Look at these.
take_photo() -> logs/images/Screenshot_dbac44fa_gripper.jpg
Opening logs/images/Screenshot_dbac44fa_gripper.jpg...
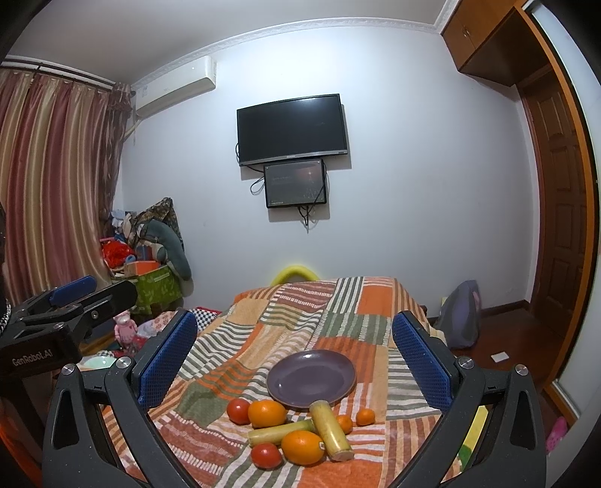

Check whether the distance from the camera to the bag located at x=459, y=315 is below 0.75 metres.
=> No.
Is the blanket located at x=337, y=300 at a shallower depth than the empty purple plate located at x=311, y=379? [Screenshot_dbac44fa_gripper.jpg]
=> No.
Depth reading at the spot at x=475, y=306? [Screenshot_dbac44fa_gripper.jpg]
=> Approx. 1.13 metres.
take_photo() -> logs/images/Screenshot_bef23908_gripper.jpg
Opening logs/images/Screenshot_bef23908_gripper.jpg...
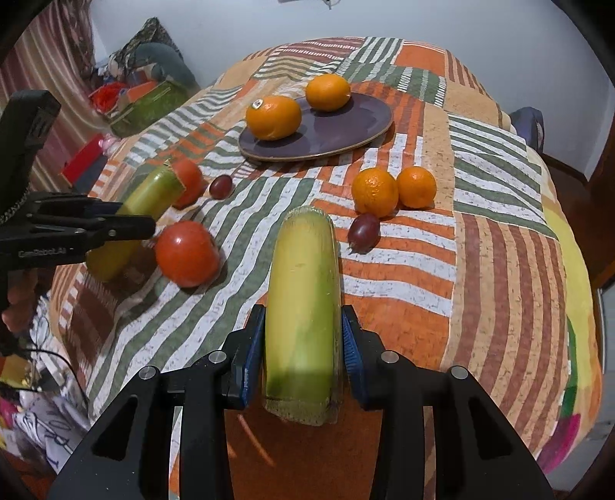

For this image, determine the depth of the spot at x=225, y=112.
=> Approx. 0.34 metres.
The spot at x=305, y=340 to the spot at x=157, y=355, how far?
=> Approx. 0.10 metres.
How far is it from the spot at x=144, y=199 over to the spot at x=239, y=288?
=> Approx. 0.10 metres.
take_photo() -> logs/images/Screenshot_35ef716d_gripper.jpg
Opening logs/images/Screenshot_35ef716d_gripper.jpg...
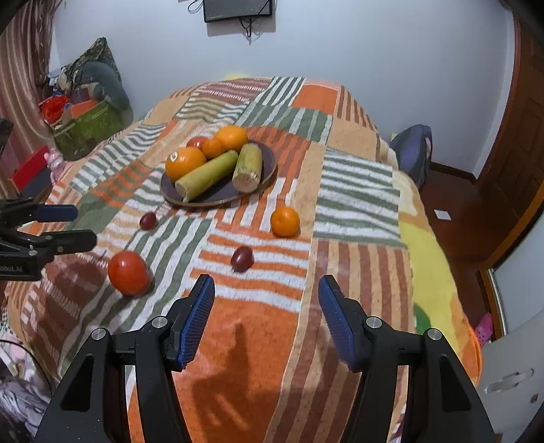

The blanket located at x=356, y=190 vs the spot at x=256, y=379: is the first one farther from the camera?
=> Yes.
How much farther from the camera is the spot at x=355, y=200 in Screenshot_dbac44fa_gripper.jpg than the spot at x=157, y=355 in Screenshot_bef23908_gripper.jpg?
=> 1.33 metres.
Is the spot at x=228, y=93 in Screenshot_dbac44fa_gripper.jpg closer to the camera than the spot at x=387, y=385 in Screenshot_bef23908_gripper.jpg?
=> No.
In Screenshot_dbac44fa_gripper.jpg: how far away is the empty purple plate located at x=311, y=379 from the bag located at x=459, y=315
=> Approx. 1.27 metres.
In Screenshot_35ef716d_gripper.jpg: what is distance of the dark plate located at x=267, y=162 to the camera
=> Approx. 0.33 metres.
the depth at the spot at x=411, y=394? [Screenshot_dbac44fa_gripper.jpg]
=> Approx. 0.34 metres.
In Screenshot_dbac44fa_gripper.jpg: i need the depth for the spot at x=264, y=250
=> Approx. 1.62 metres.
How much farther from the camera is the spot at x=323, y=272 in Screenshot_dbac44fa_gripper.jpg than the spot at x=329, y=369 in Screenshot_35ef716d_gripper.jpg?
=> 1.42 metres.
